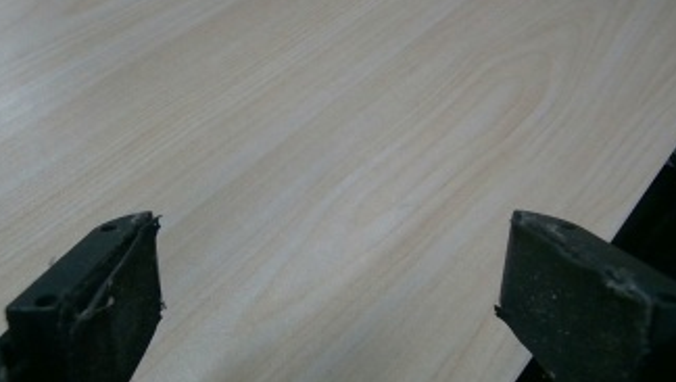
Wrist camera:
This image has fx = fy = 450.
From the surface at column 503, row 151 to the surface at column 278, row 303 it is 4.0 inches.
From the surface at column 192, row 211 to the surface at column 512, row 151 it is 4.6 inches.
From the surface at column 457, row 351 to the surface at column 435, row 328 it is 0.3 inches.
Of the surface at column 457, row 351 and the surface at column 503, row 151, the camera is farther from the surface at column 503, row 151.
From where the picture was taken, the surface at column 468, row 90 is about 7.5 inches away.
